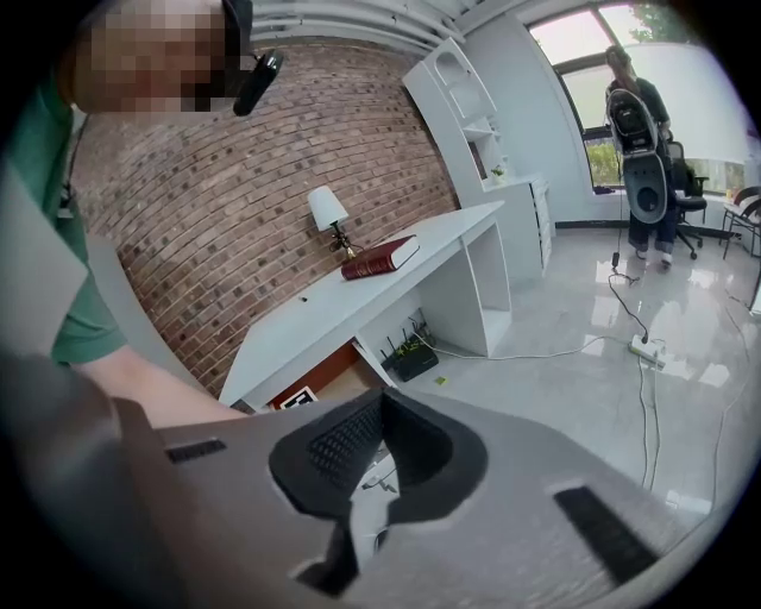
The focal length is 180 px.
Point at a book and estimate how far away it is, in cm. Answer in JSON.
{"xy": [382, 258], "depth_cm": 45.3}
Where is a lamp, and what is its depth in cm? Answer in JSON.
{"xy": [328, 212], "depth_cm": 73.1}
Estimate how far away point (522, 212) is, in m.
1.004
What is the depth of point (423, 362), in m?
1.023
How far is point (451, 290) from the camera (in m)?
0.835
